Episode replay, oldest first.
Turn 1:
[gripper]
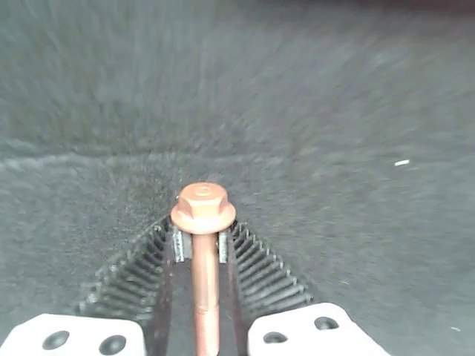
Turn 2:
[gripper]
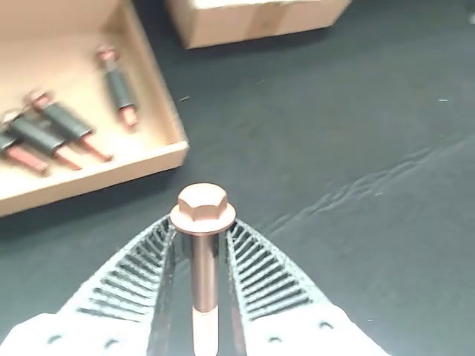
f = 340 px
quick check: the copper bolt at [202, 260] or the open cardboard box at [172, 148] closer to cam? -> copper bolt
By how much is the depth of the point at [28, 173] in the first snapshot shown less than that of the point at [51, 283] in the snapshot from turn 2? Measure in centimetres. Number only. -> 8.8
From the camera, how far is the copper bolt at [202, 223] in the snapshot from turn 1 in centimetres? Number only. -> 11.7
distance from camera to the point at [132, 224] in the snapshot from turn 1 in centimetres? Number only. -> 14.5
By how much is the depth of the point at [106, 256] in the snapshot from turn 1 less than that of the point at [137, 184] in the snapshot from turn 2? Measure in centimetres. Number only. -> 11.3
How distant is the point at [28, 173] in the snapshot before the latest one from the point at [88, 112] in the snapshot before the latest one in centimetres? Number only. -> 3.6
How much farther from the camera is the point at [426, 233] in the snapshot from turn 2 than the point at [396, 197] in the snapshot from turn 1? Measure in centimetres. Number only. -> 18.3
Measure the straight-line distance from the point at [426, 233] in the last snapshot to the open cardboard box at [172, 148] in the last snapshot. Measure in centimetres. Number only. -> 25.9
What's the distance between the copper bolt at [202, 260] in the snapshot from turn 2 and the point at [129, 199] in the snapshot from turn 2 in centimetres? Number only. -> 15.1
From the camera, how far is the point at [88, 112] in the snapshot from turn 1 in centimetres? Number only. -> 12.8
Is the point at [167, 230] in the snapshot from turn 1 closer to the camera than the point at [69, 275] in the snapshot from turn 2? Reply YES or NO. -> YES
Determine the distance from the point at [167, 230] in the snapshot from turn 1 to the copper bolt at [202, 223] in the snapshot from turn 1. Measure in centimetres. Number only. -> 1.3
